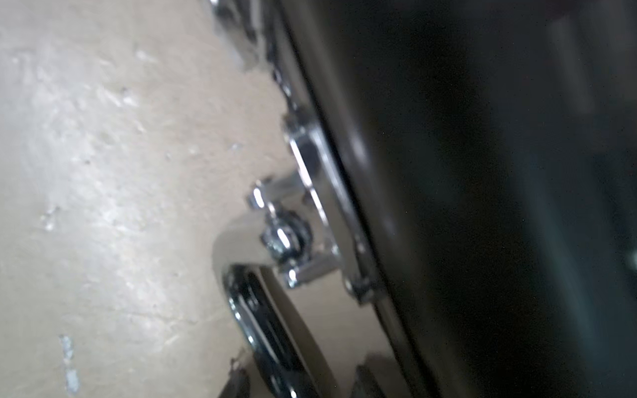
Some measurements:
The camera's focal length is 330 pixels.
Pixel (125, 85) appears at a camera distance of 8.3 cm.
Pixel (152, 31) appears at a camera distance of 8.2 cm.
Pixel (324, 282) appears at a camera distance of 9.4 cm.
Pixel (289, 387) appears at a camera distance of 9.0 cm.
